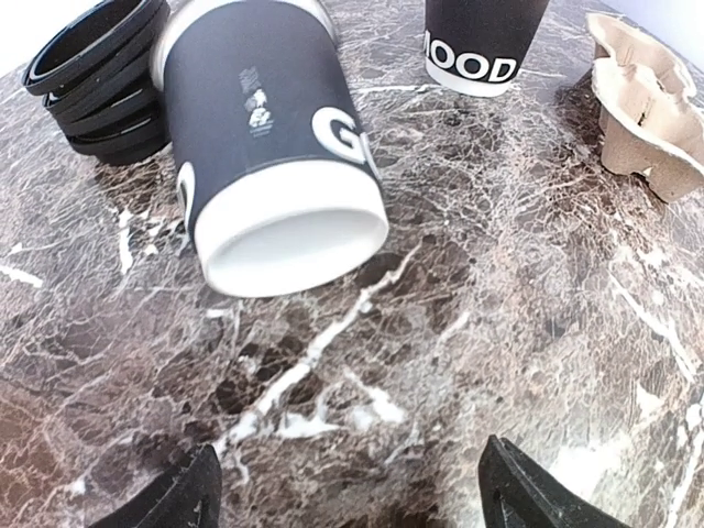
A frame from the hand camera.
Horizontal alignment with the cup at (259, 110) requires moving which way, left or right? Left.
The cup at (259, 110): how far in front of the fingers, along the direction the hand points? 49 mm.
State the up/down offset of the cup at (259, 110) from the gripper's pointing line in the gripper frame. 87 mm up.
